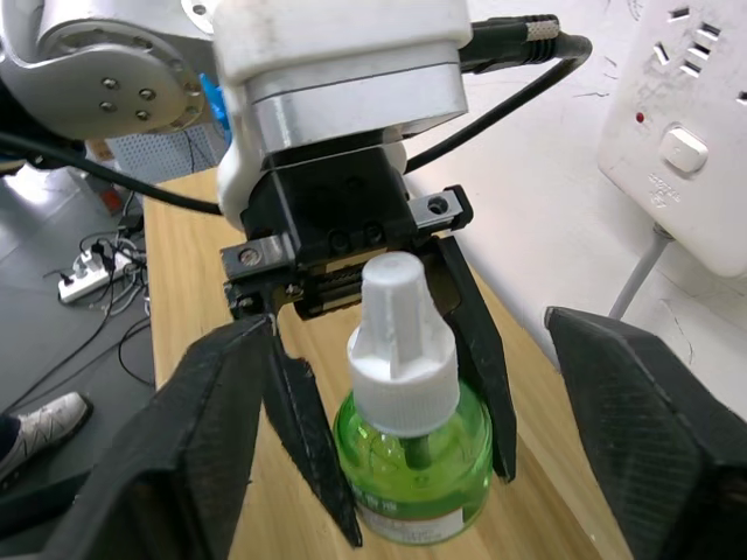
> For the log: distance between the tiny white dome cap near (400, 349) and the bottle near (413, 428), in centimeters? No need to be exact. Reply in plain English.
Straight-line distance, the tiny white dome cap near (400, 349) to the bottle near (413, 428): 2 cm.
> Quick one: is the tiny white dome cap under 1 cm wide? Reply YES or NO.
NO
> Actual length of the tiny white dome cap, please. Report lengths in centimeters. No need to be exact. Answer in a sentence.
The true length of the tiny white dome cap, not its pixel size, is 4 cm.
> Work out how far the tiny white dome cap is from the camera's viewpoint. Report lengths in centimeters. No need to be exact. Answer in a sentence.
From the look of it, the tiny white dome cap is 10 cm from the camera.
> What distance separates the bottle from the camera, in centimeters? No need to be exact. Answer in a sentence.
Along the camera's viewing axis, the bottle is 10 cm out.
